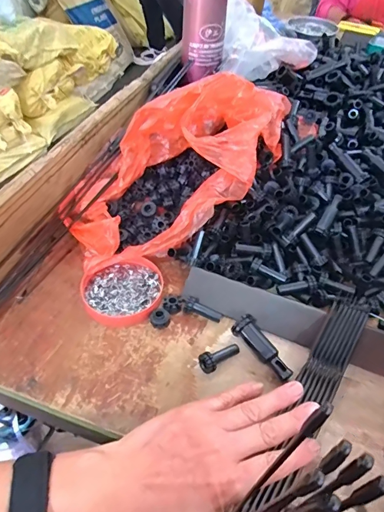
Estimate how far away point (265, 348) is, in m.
0.354
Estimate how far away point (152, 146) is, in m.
0.385
